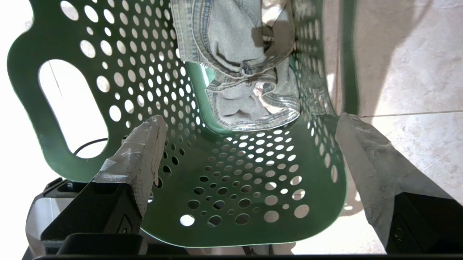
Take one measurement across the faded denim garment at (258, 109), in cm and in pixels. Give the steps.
Real size ≈ 11.9 cm
Edge pixels: (249, 77), (264, 129)
Size in pixels = √((264 − 249)² + (129 − 77)²) = 54 px
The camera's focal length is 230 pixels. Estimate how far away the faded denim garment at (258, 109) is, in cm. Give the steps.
Distance from the camera = focal length × real size ÷ size in pixels = 230 × 11.9 ÷ 54 = 50.7 cm
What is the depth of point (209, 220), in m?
0.317
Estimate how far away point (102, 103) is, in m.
0.269
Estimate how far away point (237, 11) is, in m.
0.415
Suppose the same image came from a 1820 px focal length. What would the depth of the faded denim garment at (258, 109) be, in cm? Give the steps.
Distance from the camera = focal length × real size ÷ size in pixels = 1820 × 11.9 ÷ 54 = 401.1 cm
